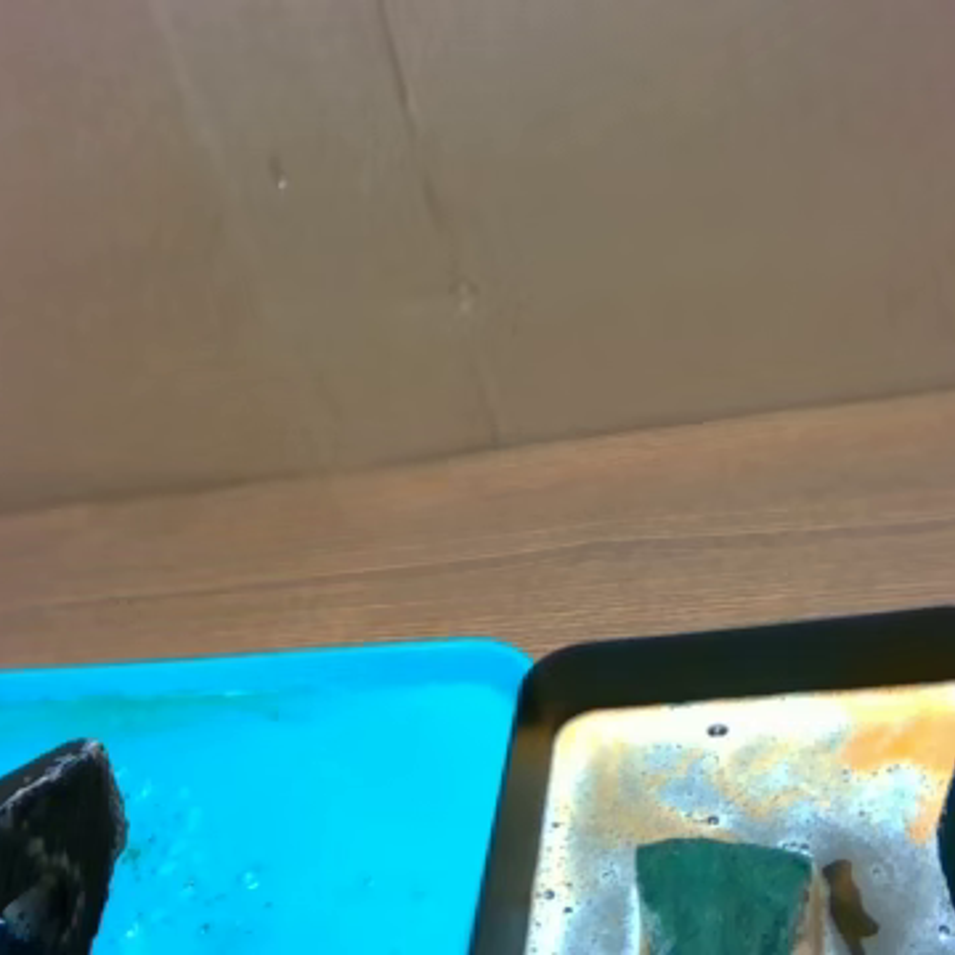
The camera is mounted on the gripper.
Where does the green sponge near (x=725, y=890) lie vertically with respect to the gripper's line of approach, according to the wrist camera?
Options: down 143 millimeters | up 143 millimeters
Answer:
down 143 millimeters
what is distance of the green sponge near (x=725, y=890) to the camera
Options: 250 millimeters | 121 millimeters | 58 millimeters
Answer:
250 millimeters
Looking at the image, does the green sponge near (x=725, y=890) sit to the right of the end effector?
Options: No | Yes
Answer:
Yes
